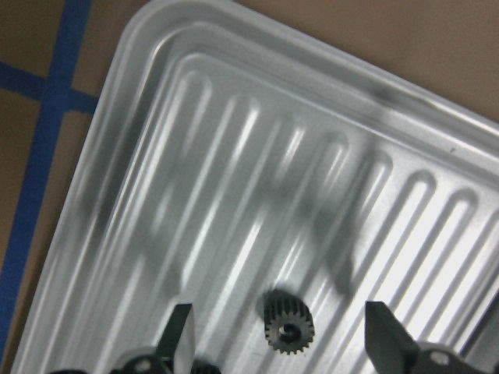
Q: Would cropping away the left half of the photo leave the blue tape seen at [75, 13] in it?
A: no
Q: To tow the blue tape closer to the centre of the photo, which side of it should the rope be tied to, right or left?
A: right
